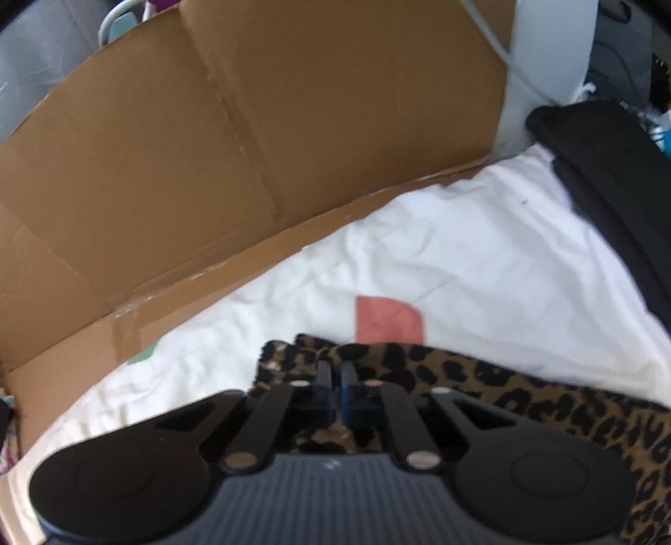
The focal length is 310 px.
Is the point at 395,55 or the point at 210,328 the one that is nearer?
the point at 395,55

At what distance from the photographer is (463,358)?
0.163m

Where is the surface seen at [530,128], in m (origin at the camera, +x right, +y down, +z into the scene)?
(0.220, -0.183, 0.252)

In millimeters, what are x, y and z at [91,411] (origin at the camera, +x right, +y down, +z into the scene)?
(-230, 111, 210)

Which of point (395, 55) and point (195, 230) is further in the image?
point (195, 230)

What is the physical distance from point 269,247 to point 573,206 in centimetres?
29.3

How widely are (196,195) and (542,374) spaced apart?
28.8 centimetres

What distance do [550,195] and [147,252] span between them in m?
0.378

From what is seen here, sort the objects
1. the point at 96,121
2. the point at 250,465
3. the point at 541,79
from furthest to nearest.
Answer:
the point at 541,79 → the point at 96,121 → the point at 250,465

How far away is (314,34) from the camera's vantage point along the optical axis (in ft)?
0.448

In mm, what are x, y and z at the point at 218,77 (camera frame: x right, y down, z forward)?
(-70, -133, 145)

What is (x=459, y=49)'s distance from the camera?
0.530 ft

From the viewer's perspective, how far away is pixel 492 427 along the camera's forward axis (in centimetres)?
7.3

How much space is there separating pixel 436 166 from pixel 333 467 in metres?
0.290

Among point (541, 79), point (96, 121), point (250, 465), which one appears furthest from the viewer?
point (541, 79)

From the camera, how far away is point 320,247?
0.800ft

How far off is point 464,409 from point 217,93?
21.1 centimetres

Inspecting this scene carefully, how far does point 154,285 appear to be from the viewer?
0.279 meters

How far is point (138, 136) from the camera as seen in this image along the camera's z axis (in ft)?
0.520

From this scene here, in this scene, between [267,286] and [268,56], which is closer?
[268,56]

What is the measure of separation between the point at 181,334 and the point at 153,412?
2.77 inches

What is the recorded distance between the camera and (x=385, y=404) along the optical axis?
0.088 meters

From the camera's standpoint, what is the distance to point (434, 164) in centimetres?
27.2
